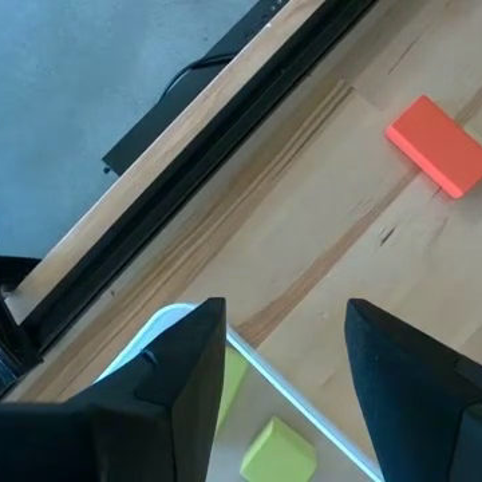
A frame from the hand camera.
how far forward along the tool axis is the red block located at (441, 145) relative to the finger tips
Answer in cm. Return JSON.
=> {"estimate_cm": 16.8}
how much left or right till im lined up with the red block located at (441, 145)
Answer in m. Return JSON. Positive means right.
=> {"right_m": 0.102}
